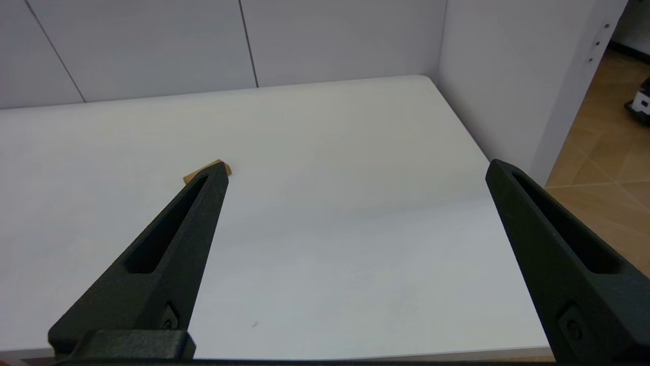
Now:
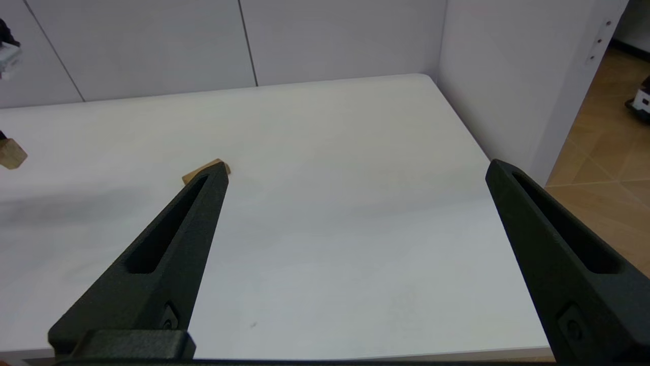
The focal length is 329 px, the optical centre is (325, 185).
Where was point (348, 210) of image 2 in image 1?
[348, 210]
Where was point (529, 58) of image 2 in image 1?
[528, 59]
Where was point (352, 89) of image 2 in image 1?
[352, 90]
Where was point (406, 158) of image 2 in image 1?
[406, 158]
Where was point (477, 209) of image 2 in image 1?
[476, 210]
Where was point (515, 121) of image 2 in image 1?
[514, 122]
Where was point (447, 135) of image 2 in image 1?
[446, 136]
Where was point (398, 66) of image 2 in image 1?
[398, 67]
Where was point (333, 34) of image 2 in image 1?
[334, 35]
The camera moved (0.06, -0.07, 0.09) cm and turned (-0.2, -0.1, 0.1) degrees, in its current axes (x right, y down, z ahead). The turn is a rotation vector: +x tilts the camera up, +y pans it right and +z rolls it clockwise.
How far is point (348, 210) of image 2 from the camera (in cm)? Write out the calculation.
Same point in image 1: (348, 210)
Lens distortion: small
With the camera's turn undone = (348, 210) rotated by (0.2, 0.1, -0.1) degrees = (349, 209)
Disparity in x = 349 - 348 = 1 px, too small to triangulate
Depth ≈ 38.2 cm
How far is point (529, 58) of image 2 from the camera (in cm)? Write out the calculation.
Same point in image 1: (528, 59)
Lens distortion: small
With the camera's turn undone = (528, 59) rotated by (0.2, 0.1, -0.1) degrees = (529, 57)
Disparity in y = 57 - 58 = -1 px, too small to triangulate
Depth ≈ 35.1 cm
